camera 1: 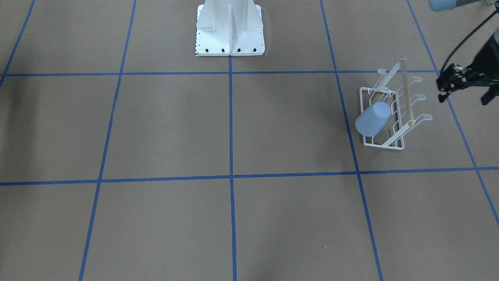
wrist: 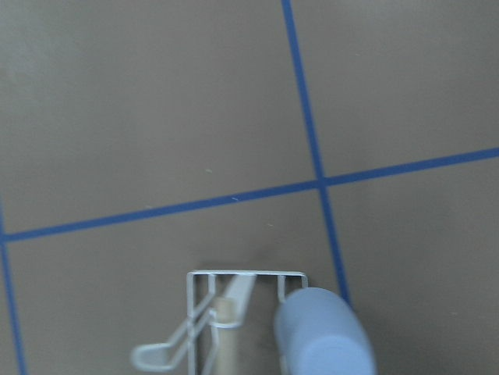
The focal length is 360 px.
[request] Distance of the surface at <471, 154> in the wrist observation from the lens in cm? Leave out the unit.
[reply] 40.1
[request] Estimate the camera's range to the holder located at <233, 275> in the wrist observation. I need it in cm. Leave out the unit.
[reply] 42.9
